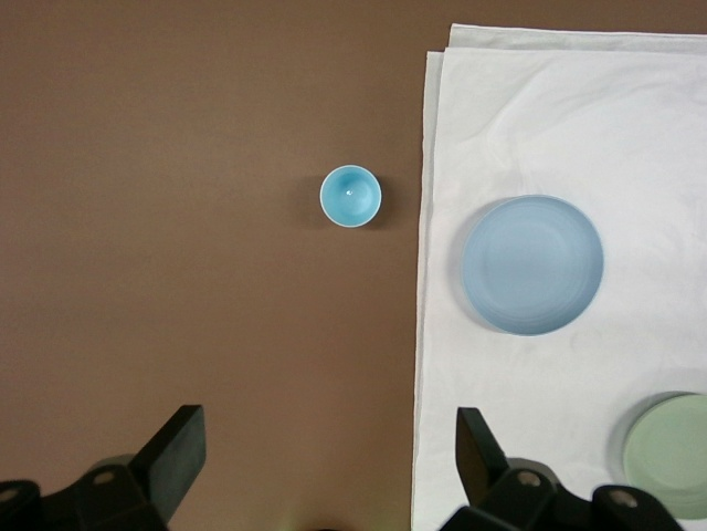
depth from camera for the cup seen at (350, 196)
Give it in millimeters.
About 589 mm.
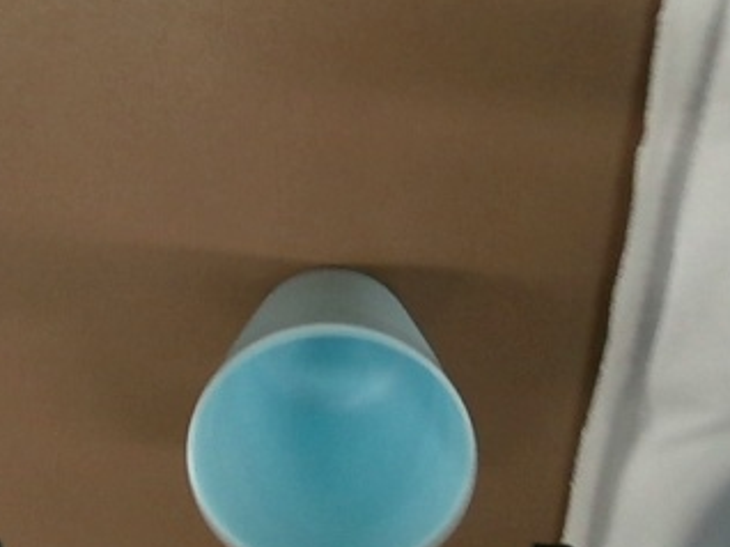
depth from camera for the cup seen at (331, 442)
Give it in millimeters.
About 300 mm.
